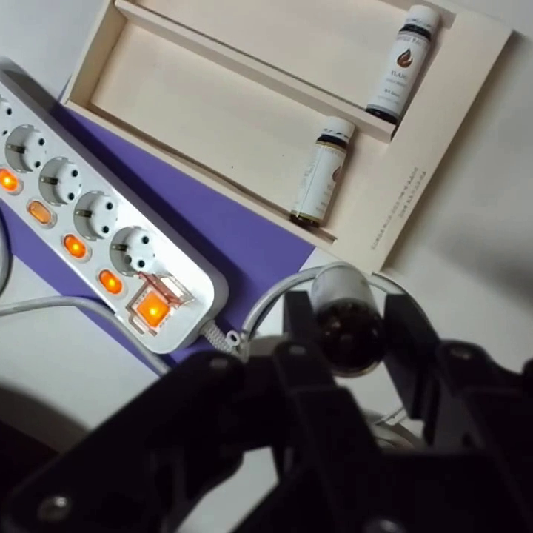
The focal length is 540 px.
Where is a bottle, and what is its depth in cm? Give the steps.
Pixel: (323, 172)
Edge pixels: (304, 226), (342, 119)
Span in pixels = √((342 - 304)² + (226 - 119)²) = 114 px
Real span ≈ 8.1 cm
Distance = focal length · real span / span in pixels = 540 · 8.1 / 114 = 38.4 cm
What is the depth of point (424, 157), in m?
0.370
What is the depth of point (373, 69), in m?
0.400
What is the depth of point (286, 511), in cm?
8.3
